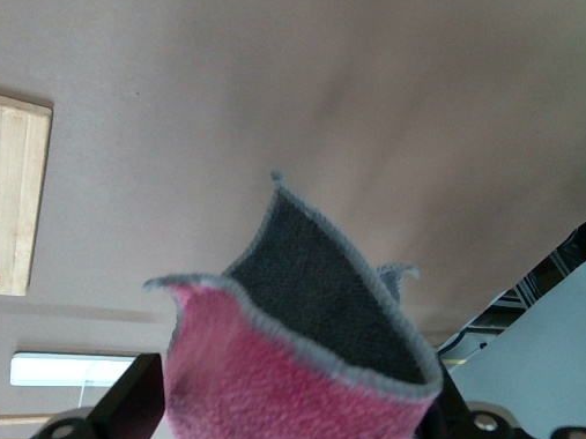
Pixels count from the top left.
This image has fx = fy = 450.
Euclidean distance to the cloth seen at (299,367) from fingertips: 2.1 inches
